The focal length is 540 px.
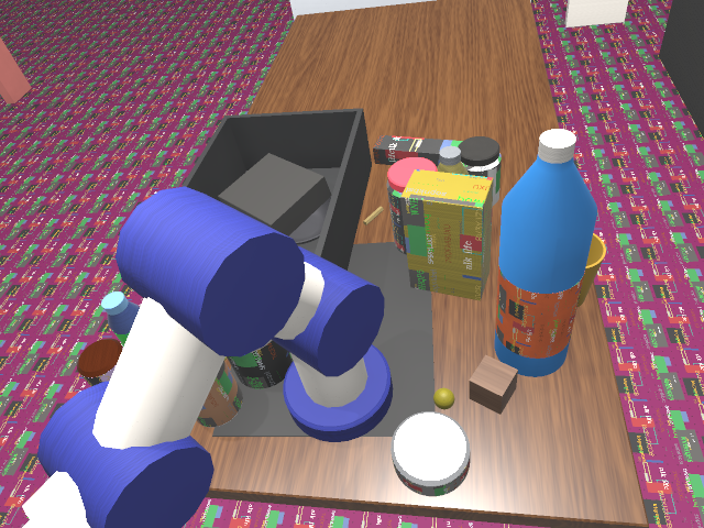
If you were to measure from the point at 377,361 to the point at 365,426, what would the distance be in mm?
81

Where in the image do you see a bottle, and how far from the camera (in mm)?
[542, 259], 518 mm

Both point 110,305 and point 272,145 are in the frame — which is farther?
point 272,145

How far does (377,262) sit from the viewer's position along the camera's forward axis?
2.746ft

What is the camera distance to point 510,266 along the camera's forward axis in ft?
1.815

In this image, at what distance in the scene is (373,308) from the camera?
1.800ft

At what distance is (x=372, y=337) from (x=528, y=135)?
0.622 meters

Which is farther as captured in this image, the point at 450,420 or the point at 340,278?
the point at 450,420

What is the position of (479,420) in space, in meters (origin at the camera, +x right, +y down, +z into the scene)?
(0.148, 0.183, 0.632)

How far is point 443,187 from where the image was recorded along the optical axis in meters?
0.671

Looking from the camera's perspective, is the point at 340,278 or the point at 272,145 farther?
the point at 272,145

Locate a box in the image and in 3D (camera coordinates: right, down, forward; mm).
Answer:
[277, 194], at (-119, -112, 863)

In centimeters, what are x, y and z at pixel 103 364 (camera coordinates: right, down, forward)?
(-27.7, 11.2, 60.4)

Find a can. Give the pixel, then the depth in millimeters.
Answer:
(430,453), 575 millimeters

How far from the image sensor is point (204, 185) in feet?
2.962

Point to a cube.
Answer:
(493, 384)

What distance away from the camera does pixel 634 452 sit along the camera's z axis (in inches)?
48.73

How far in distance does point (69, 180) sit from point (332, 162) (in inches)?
75.43

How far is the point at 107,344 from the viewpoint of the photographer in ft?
2.047

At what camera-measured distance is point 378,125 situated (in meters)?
1.114

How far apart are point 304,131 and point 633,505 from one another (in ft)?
2.450
